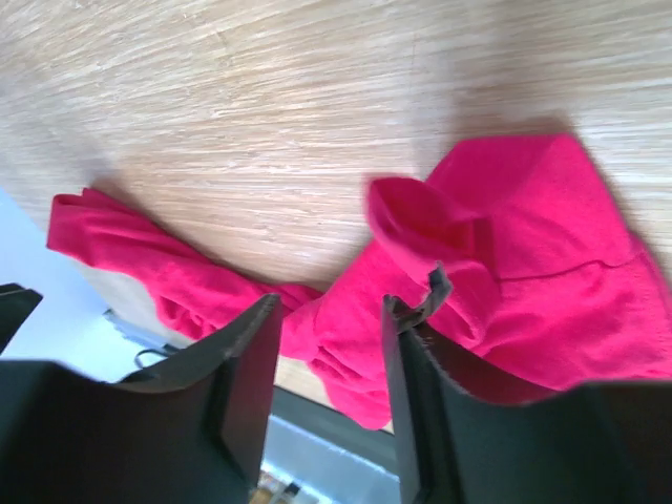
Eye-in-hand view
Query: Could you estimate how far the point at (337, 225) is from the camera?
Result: 26.5 cm.
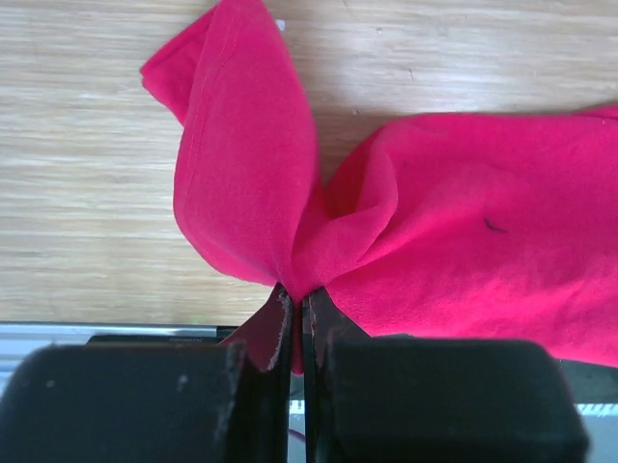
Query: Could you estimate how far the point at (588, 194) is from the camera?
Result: 27.6 cm.
